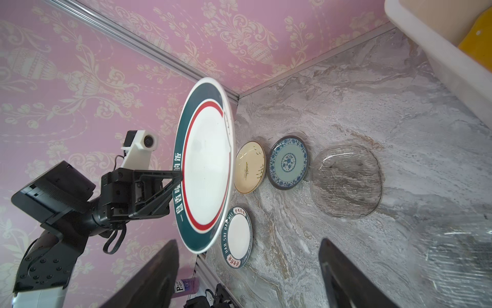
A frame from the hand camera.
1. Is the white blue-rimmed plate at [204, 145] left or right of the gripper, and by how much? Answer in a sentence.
The lateral shift required before the jaws line up with the white blue-rimmed plate at [204, 145] is 5.5 centimetres to the left.
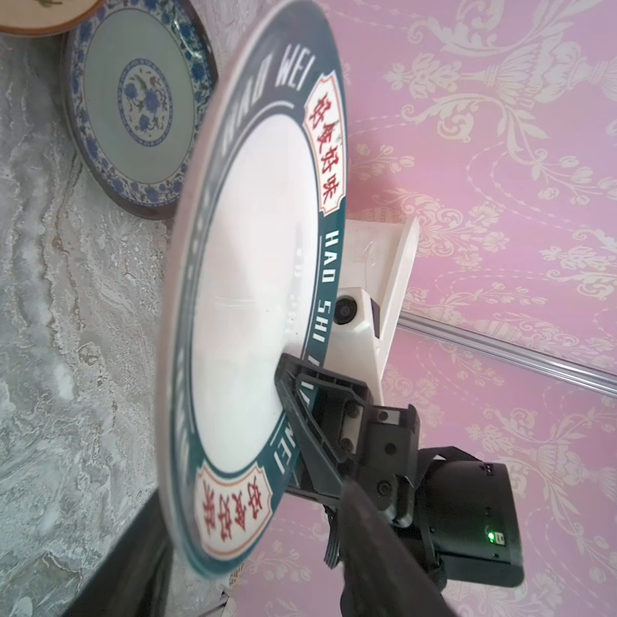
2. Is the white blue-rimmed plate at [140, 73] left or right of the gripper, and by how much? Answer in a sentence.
The lateral shift required before the jaws line up with the white blue-rimmed plate at [140, 73] is 8.1 centimetres to the left.
